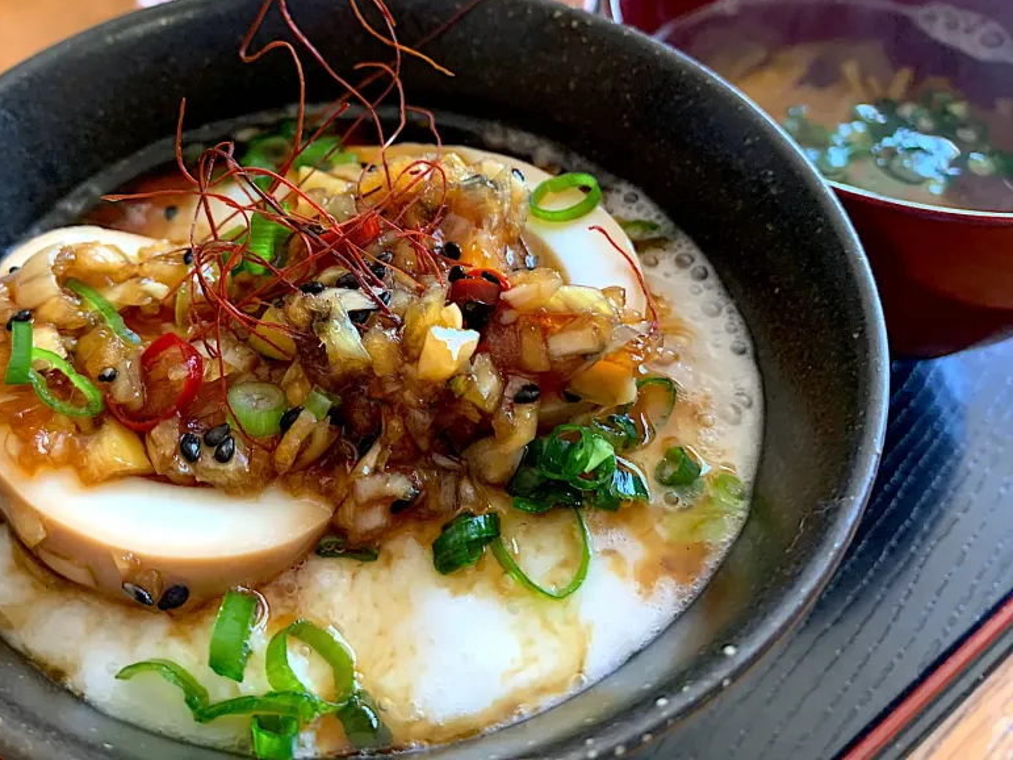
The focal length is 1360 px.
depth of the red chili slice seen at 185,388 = 19.2 cm
